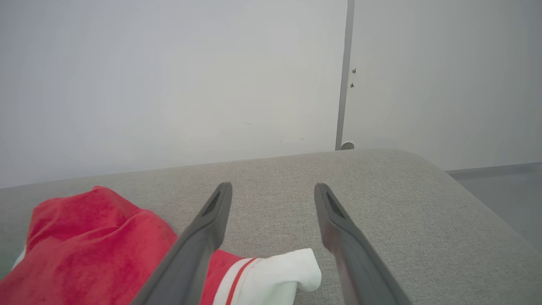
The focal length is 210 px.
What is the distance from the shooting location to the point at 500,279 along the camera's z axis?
0.197 meters

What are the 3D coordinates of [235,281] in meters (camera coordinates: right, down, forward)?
(-0.029, 0.108, 0.173)

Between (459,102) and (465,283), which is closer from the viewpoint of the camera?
(465,283)

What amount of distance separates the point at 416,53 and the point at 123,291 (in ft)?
2.560

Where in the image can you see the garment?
(92,245)

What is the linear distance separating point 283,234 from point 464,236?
8.47 inches

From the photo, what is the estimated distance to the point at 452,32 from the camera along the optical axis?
55.3 cm

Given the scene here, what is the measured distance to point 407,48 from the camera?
0.568 metres

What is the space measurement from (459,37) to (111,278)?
2.905ft

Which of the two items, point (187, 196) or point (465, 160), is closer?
point (187, 196)

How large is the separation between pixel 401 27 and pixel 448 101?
300mm

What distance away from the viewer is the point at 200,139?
1.933 feet

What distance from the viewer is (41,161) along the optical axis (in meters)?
0.576

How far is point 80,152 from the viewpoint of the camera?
1.886 ft

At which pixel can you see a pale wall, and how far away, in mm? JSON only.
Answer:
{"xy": [169, 84], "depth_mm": 513}

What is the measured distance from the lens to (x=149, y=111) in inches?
21.24

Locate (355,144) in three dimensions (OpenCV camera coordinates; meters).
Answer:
(0.285, -0.024, 0.711)

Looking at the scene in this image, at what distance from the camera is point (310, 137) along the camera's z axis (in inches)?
24.11

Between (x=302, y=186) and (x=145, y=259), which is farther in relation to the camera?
(x=302, y=186)
